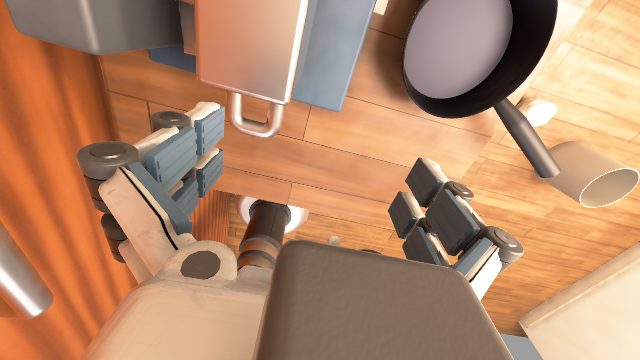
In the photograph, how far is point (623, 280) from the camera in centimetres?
177.1

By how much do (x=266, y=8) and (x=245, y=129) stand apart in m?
0.11

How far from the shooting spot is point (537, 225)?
1.64 metres

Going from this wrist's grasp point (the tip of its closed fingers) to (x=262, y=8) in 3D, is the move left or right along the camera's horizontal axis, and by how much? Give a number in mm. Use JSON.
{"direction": "left", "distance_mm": 33}

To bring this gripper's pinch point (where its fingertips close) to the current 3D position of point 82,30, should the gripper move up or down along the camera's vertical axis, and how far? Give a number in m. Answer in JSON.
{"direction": "up", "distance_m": 0.085}

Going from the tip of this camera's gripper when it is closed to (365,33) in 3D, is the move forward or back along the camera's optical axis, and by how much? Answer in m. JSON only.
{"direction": "forward", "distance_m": 0.103}

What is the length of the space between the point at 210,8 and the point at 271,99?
6.2 cm

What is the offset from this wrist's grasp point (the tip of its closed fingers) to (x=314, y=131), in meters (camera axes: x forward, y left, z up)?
(0.189, 0.007, 0.063)

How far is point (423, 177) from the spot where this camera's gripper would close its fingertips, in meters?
0.07

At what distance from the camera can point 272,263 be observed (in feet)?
2.70

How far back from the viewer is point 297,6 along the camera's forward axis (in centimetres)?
13.6

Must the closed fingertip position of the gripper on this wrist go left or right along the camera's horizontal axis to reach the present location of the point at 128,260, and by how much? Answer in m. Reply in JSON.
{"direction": "left", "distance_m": 0.067}

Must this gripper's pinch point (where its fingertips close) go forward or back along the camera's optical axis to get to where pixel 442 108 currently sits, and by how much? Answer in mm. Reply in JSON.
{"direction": "forward", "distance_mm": 139}

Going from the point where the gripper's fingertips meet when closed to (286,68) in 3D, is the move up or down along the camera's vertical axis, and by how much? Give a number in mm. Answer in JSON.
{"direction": "up", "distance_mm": 67}

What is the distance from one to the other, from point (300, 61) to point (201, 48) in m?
0.07

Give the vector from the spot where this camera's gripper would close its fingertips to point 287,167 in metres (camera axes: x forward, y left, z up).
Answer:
(0.224, 0.052, 0.011)

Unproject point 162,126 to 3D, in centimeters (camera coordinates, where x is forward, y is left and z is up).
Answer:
(9.5, 6.6, 2.2)

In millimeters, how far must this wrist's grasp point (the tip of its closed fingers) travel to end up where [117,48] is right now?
171

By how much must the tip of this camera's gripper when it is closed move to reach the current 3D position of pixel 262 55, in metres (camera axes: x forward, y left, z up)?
(0.001, 0.037, 0.073)

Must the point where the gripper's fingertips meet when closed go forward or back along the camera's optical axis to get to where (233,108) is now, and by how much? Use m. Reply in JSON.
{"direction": "forward", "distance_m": 0.063}
